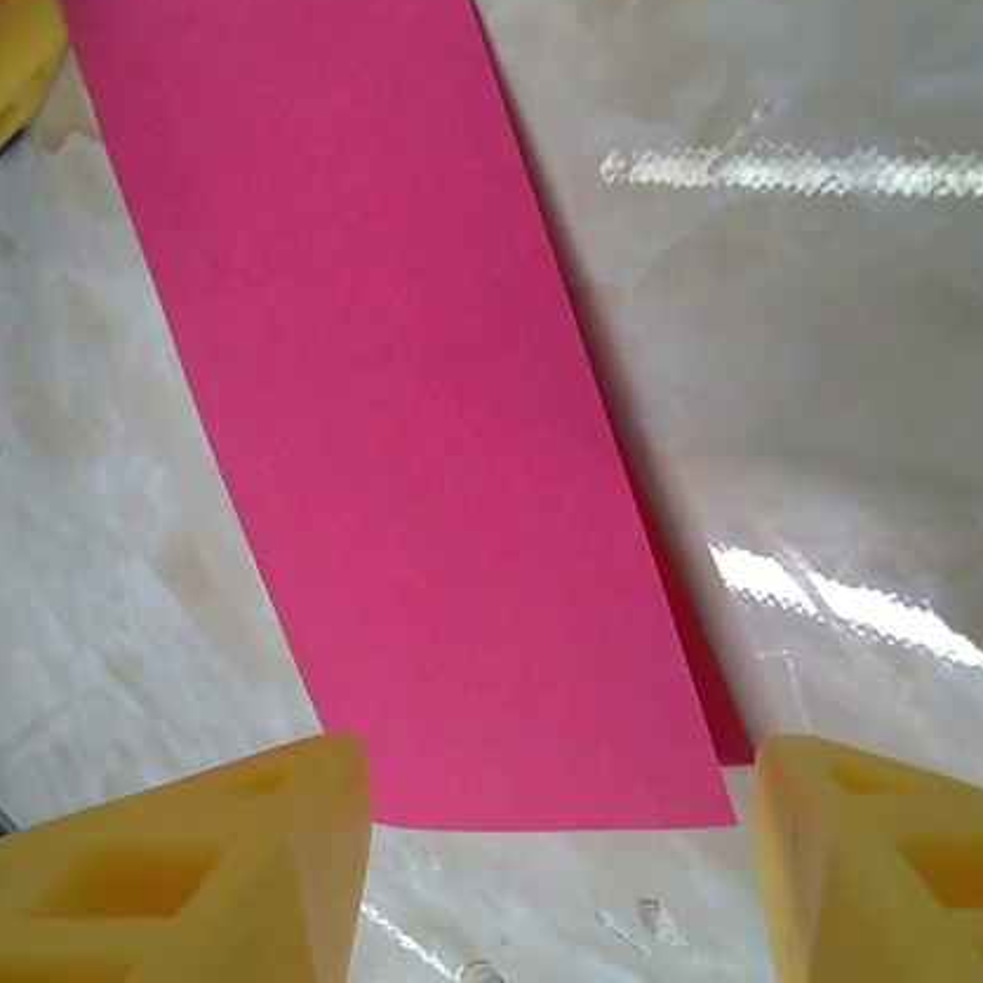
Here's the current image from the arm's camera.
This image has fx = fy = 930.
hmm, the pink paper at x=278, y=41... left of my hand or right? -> left
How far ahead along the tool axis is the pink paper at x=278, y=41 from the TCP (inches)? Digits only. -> 3.8
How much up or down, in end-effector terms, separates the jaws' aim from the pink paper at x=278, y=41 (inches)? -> up by 2.5
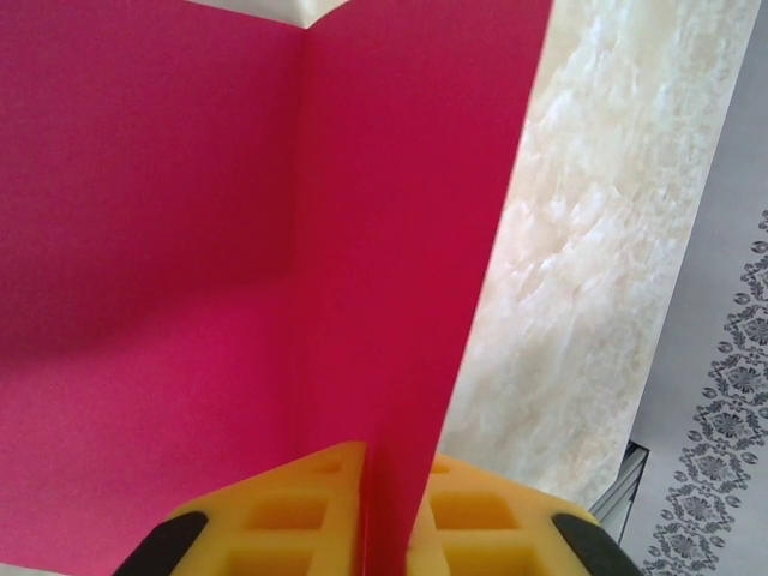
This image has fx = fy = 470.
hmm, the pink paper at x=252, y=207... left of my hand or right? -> left
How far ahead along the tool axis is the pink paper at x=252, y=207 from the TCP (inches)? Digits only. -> 2.0
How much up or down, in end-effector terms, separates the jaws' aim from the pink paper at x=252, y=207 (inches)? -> up by 1.5
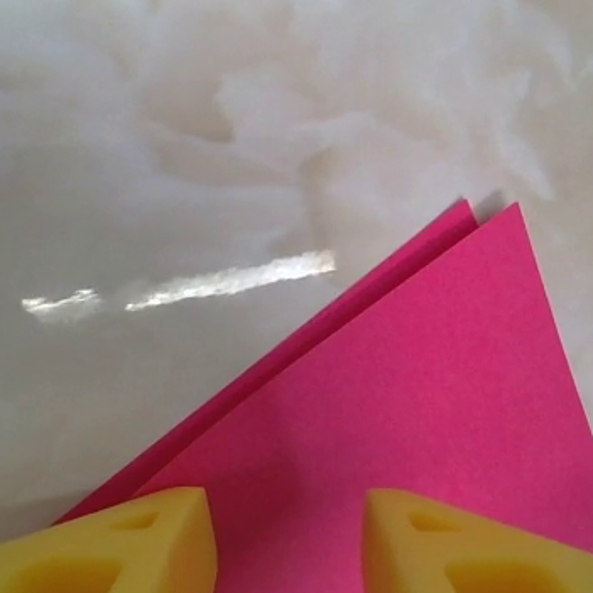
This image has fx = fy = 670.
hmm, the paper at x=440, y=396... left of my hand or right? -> right
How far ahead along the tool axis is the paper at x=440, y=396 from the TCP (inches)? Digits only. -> 1.0
